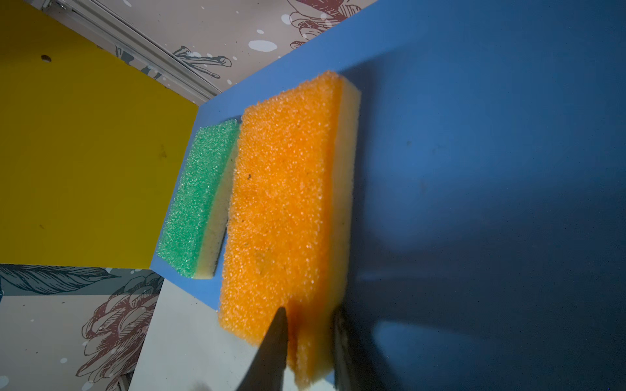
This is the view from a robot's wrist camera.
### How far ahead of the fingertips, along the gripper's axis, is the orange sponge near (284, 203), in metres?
Around 0.032 metres.

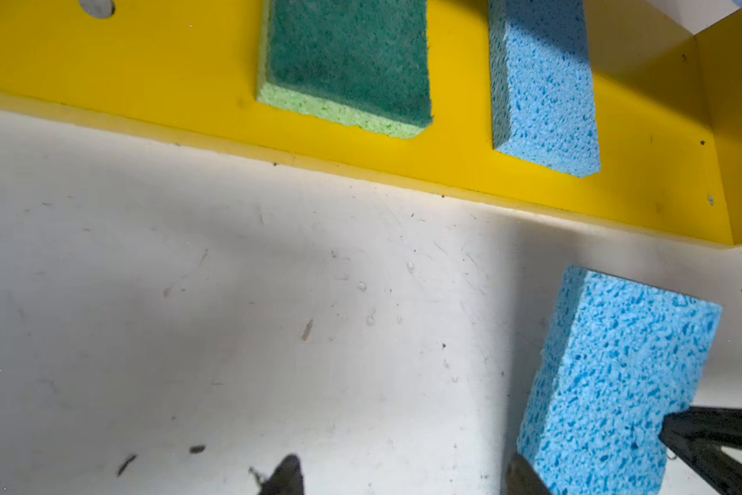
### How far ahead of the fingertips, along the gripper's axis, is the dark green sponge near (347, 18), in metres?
Around 0.118 metres.

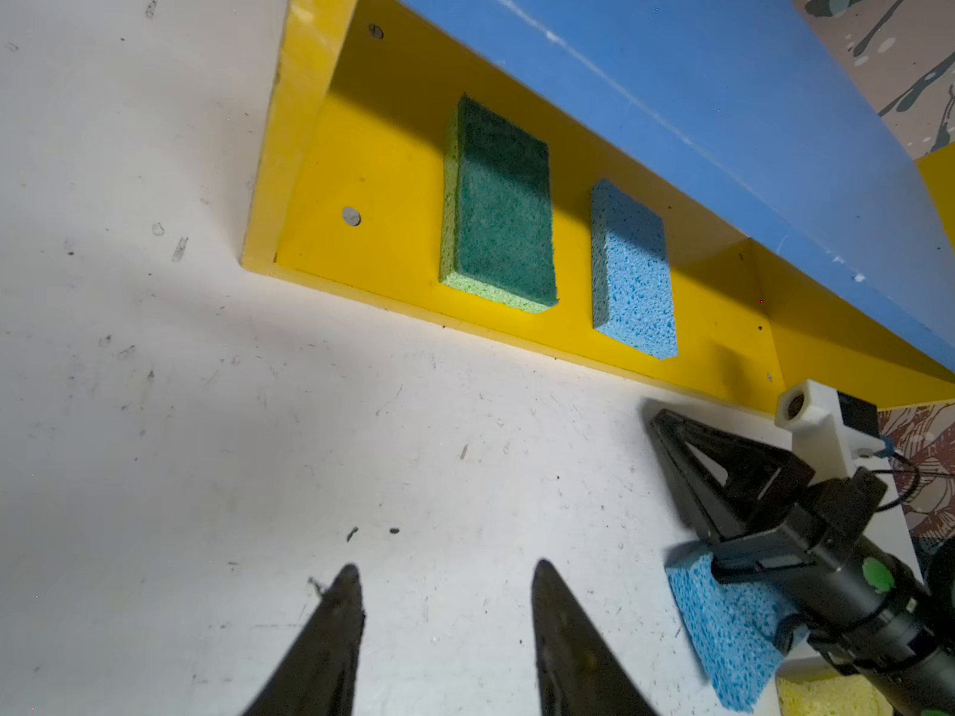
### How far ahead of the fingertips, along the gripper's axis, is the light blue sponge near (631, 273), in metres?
Around 0.225 metres.

